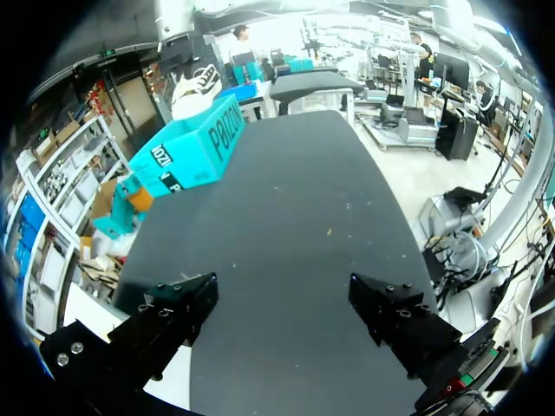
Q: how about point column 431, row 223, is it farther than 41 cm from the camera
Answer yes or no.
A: yes
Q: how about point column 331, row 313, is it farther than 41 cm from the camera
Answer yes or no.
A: no
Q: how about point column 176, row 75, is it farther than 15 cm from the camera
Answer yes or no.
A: yes
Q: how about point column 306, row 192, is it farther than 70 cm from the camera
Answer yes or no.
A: no
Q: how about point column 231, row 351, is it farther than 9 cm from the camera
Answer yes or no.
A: yes
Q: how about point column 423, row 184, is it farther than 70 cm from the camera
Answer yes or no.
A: yes
